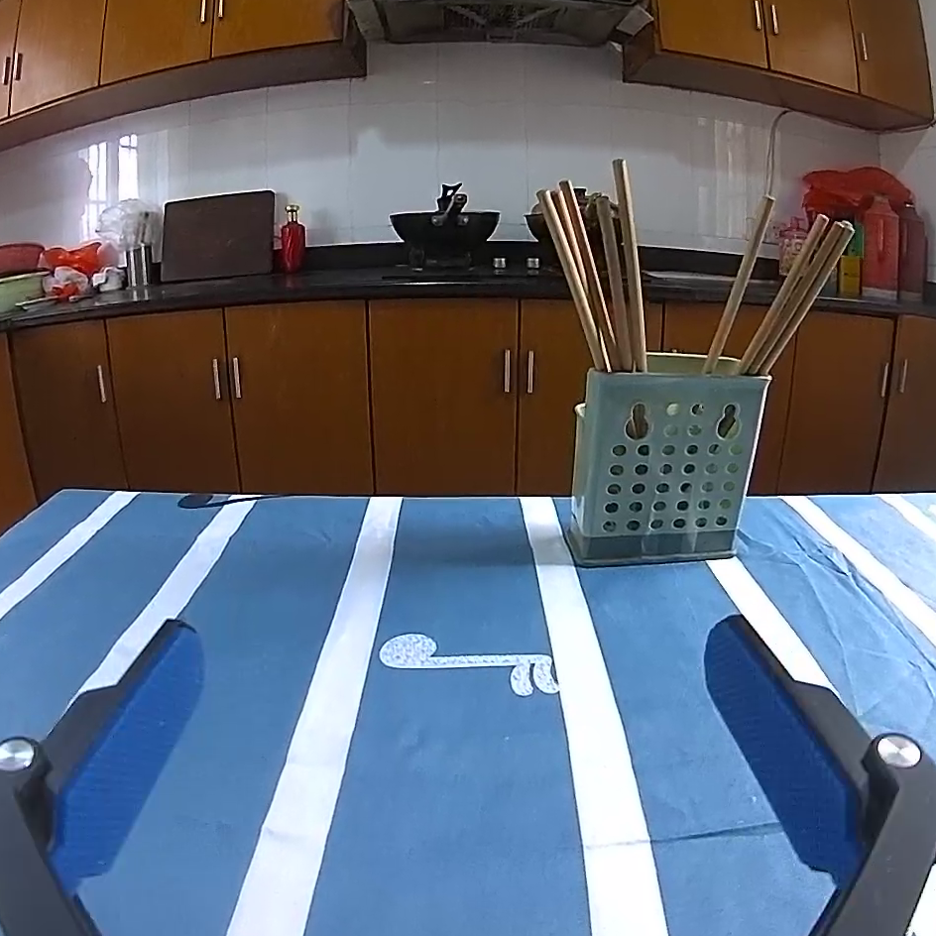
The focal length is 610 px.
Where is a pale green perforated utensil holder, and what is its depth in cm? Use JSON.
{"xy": [665, 443], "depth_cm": 40.4}
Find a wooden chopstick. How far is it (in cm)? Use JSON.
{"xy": [638, 327], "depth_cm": 36.5}
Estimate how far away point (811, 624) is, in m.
0.35
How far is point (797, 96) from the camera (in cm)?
161.5
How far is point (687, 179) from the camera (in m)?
1.90
